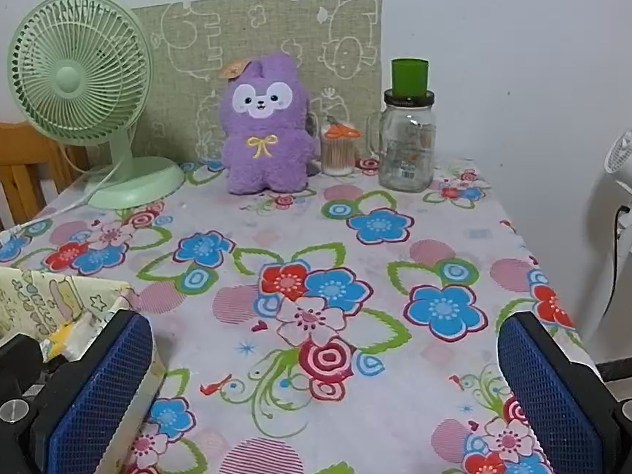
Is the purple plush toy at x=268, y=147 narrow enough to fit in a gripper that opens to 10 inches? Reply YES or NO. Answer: YES.
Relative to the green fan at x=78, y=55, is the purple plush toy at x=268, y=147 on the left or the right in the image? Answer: Right.
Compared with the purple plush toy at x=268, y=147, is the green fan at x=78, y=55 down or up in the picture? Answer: Up.
